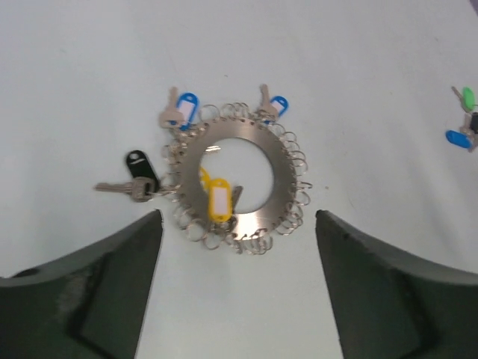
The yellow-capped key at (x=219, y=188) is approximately 2.3 centimetres in width.
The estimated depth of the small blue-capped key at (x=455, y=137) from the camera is 46.0 centimetres.
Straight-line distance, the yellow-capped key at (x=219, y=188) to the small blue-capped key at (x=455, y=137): 40.2 centimetres.
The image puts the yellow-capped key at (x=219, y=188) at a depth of 30.8 centimetres.
